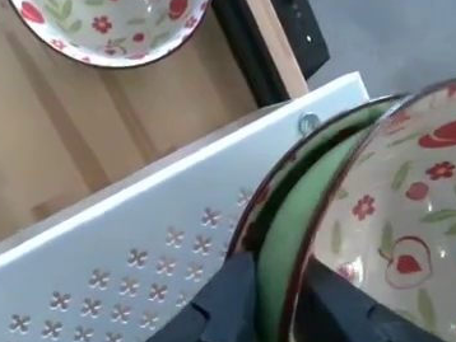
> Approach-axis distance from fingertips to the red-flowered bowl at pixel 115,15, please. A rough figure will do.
0.21 m
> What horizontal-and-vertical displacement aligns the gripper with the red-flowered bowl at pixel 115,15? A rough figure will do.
left 0.09 m, up 0.07 m
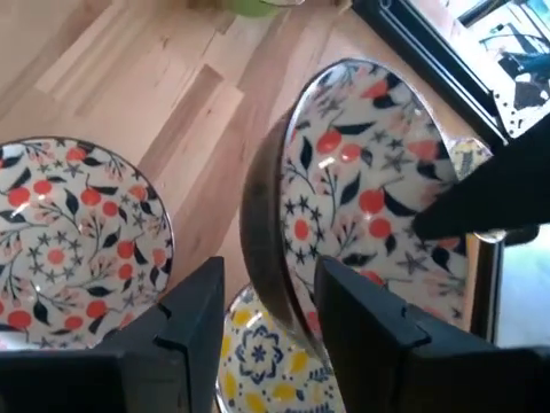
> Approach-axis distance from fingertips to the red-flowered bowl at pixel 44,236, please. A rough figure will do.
0.12 m
